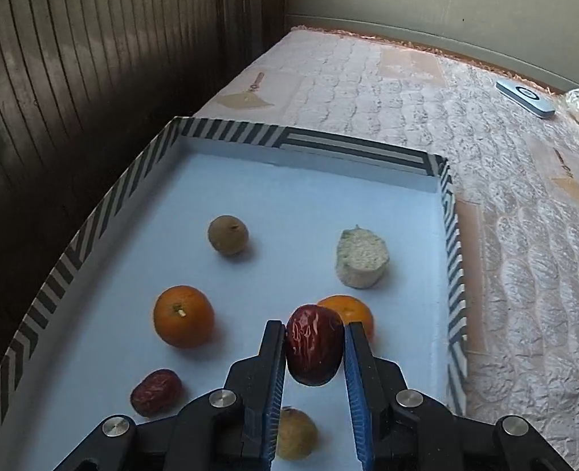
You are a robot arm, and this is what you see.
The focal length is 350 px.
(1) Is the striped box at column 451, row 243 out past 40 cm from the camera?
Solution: No.
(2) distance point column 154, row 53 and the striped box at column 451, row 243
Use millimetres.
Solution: 444
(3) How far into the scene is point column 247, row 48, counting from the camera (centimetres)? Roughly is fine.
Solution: 69
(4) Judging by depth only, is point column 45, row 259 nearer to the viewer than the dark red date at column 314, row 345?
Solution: No.
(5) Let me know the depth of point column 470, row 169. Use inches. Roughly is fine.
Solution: 12
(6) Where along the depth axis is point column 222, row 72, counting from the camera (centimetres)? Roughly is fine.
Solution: 63
